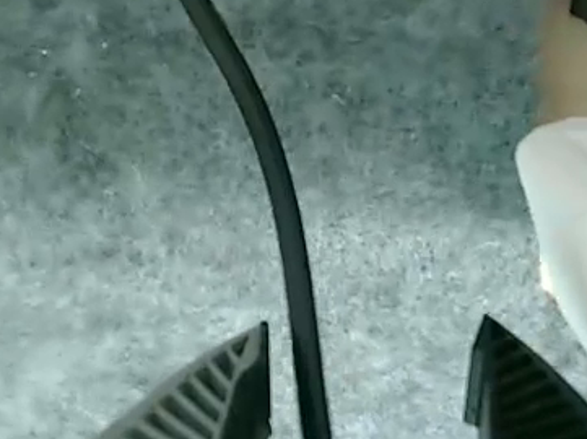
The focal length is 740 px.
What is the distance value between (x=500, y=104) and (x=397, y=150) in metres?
0.02

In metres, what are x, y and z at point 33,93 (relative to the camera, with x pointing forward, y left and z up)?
(0.150, 0.051, 0.025)

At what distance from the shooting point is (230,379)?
0.364ft

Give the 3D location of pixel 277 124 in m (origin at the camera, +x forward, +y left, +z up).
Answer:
(0.151, 0.003, 0.019)

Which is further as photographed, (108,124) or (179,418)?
(108,124)

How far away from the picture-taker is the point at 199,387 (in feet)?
0.36

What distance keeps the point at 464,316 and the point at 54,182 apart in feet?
0.31

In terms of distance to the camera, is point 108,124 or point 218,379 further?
point 108,124

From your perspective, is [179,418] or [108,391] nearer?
[179,418]

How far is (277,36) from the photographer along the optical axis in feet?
0.48

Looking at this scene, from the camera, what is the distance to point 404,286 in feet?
0.54

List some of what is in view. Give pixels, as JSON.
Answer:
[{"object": "black cable", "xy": [264, 155]}]

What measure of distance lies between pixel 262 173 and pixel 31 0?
5.4 centimetres

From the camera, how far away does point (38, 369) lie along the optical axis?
171 millimetres

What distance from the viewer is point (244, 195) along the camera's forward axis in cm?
15.8

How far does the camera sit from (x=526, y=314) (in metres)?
0.17

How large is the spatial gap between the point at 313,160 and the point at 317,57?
0.069 ft

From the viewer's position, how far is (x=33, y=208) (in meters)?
0.16
